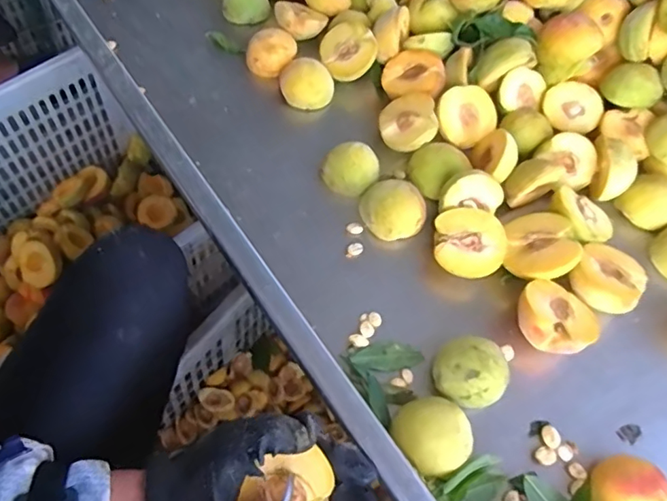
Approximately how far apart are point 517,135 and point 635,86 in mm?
141

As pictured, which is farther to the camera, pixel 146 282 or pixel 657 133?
pixel 657 133

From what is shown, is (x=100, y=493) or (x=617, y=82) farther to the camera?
(x=617, y=82)

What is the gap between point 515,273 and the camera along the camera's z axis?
504mm

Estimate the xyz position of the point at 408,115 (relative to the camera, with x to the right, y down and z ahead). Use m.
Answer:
(0.076, -0.138, 0.566)

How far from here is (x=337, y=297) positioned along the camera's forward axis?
0.49 m

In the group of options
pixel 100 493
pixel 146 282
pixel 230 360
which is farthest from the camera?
pixel 230 360

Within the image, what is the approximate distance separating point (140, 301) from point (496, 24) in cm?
47.4

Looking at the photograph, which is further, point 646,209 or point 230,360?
point 230,360

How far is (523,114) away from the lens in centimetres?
59.3

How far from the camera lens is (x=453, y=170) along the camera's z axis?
1.737 ft

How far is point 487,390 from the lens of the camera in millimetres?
438

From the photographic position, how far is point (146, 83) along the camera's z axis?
59.8cm

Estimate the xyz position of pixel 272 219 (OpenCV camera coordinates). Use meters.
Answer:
(-0.059, -0.030, 0.526)

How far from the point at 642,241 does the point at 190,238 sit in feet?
1.59

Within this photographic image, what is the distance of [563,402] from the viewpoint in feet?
1.56

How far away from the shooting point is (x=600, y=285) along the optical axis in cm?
49.5

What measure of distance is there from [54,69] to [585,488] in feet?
2.62

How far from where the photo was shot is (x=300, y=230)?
1.713 ft

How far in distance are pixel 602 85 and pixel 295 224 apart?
0.38 m

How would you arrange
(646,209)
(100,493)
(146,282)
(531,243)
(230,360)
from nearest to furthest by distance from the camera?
(100,493)
(146,282)
(531,243)
(646,209)
(230,360)

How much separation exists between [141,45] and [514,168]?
1.453 feet

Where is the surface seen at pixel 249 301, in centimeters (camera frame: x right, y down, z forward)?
(-9.9, 6.0, 63.0)
